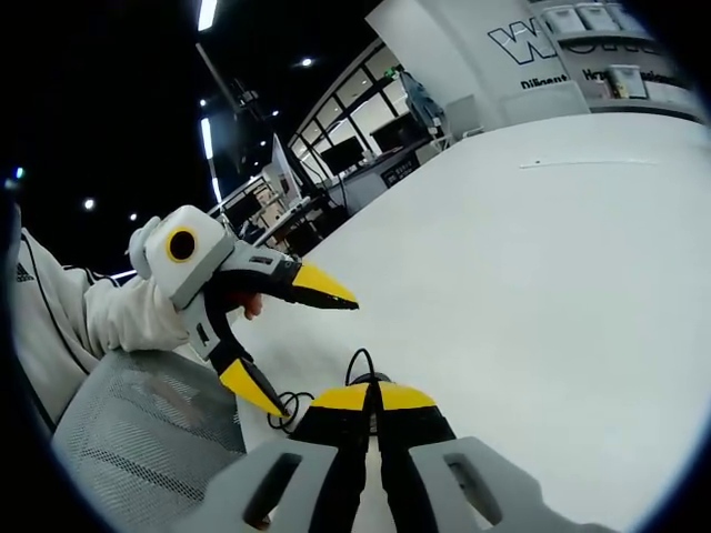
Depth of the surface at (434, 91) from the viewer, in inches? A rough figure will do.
68 in
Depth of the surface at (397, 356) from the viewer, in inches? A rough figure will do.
7 in
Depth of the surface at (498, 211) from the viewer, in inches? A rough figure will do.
11 in
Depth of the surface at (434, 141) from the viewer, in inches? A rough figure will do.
79 in
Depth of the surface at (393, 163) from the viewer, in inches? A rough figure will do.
80 in
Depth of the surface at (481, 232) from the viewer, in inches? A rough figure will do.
10 in
